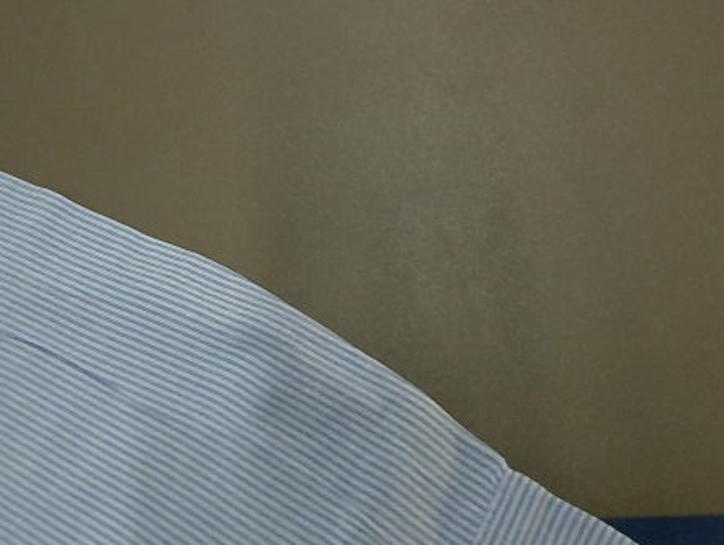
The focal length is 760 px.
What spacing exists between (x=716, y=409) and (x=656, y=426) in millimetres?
17

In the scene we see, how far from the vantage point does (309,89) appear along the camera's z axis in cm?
27.5

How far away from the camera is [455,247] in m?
0.24

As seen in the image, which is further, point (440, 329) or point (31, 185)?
point (31, 185)

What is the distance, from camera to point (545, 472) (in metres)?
0.21

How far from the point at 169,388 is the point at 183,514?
3.9 centimetres

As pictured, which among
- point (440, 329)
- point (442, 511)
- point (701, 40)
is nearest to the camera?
point (442, 511)

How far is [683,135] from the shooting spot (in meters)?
0.25

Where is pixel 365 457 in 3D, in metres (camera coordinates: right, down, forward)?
(0.001, 0.053, 0.217)

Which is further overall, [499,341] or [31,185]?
[31,185]

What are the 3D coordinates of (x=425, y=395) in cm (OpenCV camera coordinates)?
(1.9, 3.6, 22.3)

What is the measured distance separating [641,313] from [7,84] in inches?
9.60

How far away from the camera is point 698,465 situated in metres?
0.21

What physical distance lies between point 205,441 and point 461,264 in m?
0.10

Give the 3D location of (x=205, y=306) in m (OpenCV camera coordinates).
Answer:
(-0.050, 0.011, 0.240)

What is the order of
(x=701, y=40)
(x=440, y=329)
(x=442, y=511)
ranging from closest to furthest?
(x=442, y=511) < (x=440, y=329) < (x=701, y=40)

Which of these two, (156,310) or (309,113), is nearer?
(156,310)

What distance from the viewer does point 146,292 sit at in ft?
0.81

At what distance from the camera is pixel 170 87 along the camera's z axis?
28.1 centimetres

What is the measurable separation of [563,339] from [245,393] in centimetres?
9.7

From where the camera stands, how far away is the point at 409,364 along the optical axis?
0.23m

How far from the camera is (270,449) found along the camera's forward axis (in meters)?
0.22

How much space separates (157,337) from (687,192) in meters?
0.17
